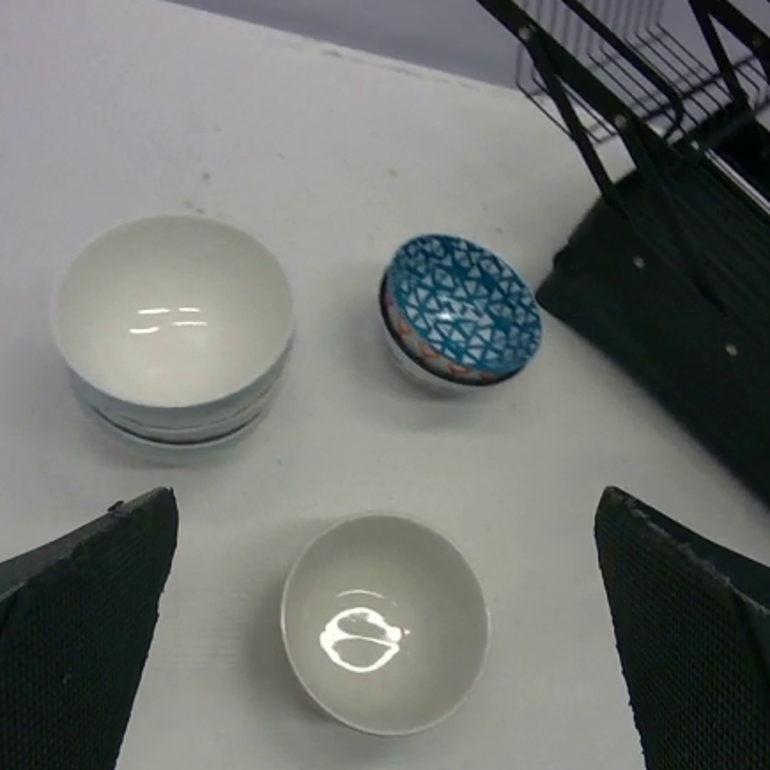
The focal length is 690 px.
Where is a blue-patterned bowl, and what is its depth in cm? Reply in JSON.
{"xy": [469, 310], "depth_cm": 52.1}
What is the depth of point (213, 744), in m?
0.360
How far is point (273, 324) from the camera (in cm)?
35.6
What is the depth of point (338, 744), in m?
0.381
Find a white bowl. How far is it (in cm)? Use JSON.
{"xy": [383, 616], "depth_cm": 42.3}
